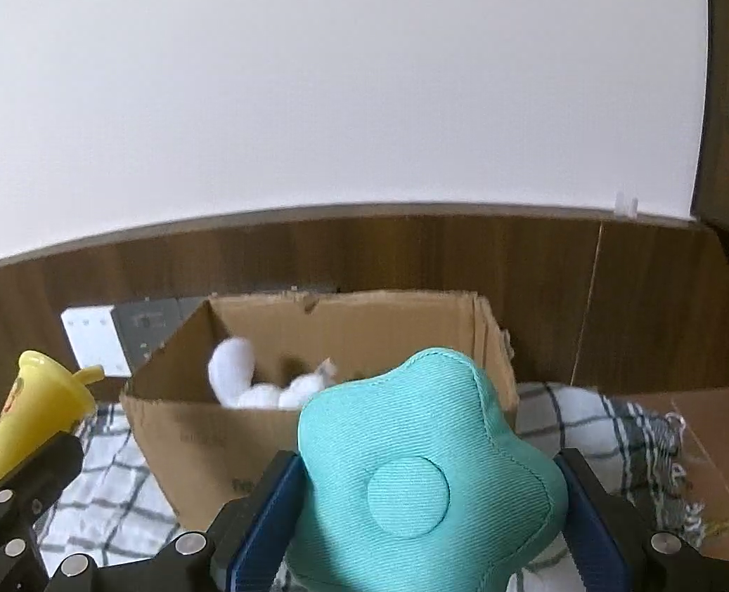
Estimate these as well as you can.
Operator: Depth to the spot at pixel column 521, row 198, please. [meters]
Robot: 0.395 meters
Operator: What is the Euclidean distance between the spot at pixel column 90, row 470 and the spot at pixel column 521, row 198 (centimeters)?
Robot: 52.2 centimeters
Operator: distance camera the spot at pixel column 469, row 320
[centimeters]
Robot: 33.3 centimeters
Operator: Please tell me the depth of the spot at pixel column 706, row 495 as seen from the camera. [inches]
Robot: 10.9 inches
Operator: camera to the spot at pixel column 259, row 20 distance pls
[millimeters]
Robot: 341 millimeters
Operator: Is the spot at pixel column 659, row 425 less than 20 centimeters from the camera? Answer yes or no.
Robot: No
